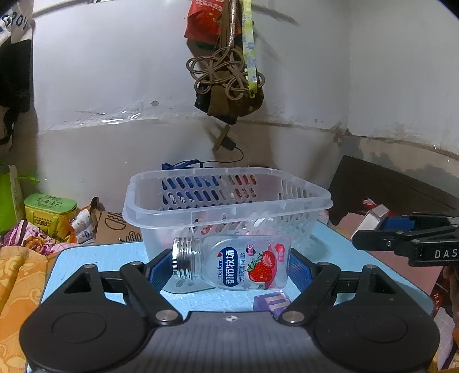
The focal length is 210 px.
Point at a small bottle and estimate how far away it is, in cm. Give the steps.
Pixel: (230, 262)
Endpoints: (172, 262), (288, 262)
Size in the image = 288 − 172 = 116 px
Actual size ≈ 7.4 cm
Depth = focal length × actual size / size in the image = 210 × 7.4 / 116 = 13.4 cm
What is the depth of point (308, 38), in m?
0.940
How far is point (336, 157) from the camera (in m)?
1.296
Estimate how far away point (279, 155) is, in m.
1.157
